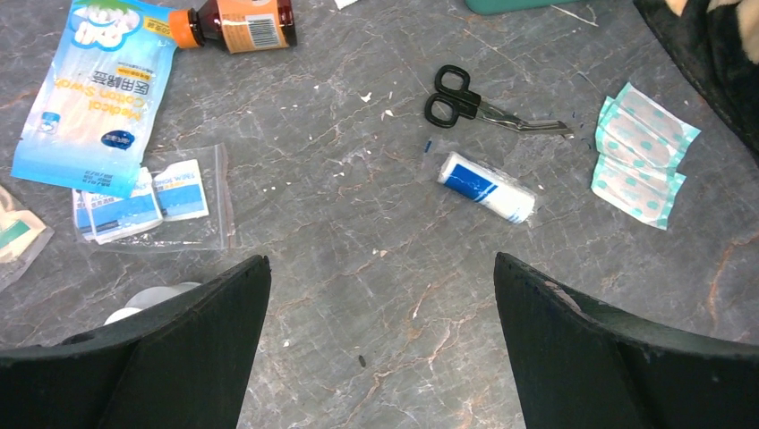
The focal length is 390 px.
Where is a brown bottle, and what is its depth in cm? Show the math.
Pixel: (249, 26)
Edge pixels: (170, 26), (294, 26)
Size in the image = 294 - 170 = 124 px
Physical size ≈ 9.9 cm
Distance from the camera = focal length · physical size / size in the image = 390 · 9.9 / 124 = 31.1 cm
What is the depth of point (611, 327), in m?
0.08
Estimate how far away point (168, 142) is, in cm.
33.1
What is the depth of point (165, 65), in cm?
32.8
